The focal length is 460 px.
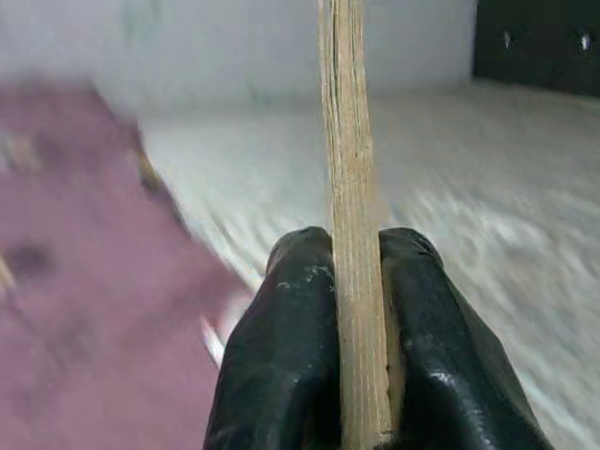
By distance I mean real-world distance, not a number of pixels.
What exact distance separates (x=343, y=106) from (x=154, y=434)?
261mm

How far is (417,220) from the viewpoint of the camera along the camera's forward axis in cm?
58.7

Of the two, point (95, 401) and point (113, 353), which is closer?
point (95, 401)

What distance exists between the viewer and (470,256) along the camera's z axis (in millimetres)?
503

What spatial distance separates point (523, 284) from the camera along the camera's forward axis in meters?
0.451

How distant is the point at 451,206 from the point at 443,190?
0.058 metres

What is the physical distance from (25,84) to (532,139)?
1.071 metres

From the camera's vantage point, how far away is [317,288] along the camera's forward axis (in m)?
0.068

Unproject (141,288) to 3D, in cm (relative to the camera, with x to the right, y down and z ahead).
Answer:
(-14.4, 5.8, 41.9)

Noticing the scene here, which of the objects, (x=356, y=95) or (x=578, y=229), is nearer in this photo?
(x=356, y=95)

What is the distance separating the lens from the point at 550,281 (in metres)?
0.453

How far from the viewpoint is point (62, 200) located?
0.603m

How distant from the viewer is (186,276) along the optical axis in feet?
1.429

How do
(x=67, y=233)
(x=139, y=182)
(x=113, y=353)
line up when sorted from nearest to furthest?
(x=113, y=353), (x=67, y=233), (x=139, y=182)

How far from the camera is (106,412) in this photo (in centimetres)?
29.7

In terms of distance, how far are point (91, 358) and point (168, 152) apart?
591mm

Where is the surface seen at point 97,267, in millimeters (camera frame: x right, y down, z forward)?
(-197, 41, 452)

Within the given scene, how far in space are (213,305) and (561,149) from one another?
0.766m

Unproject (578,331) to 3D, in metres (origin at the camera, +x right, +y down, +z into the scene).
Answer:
(0.242, 0.093, 0.384)

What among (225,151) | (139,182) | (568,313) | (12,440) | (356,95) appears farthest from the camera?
(225,151)

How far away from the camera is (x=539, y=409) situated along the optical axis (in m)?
0.313

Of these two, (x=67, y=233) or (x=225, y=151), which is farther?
(x=225, y=151)

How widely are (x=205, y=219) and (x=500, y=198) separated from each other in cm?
41.8
